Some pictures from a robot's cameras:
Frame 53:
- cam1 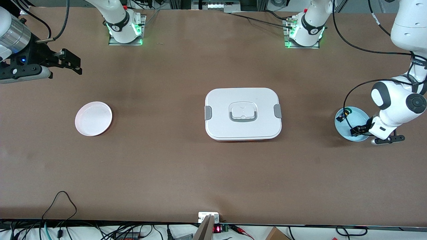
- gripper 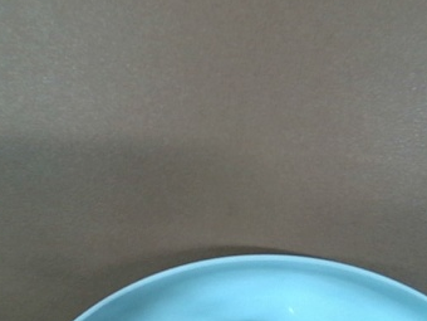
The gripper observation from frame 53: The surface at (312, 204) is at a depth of 16cm.
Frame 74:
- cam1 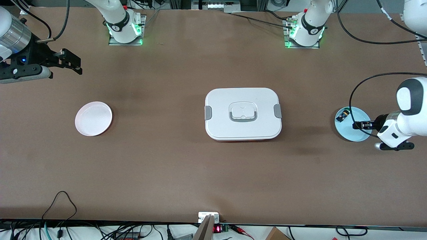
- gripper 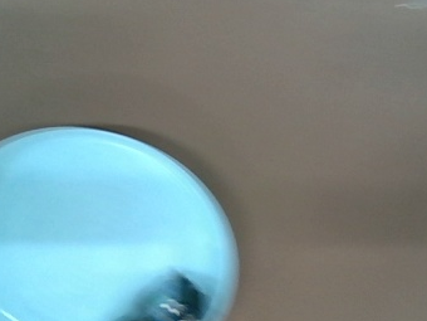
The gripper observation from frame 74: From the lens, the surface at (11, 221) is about 32cm away.
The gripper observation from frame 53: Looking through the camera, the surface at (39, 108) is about 16cm away.
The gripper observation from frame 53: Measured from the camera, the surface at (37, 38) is 16cm away.
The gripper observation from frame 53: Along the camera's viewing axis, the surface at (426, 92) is 15cm out.
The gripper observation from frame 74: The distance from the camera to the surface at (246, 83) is 29cm.
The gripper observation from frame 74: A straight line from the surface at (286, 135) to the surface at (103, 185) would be 12cm long.
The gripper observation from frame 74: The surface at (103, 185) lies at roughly 31cm from the camera.
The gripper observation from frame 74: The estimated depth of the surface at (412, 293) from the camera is 34cm.
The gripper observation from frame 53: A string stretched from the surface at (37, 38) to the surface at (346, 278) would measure 13cm.
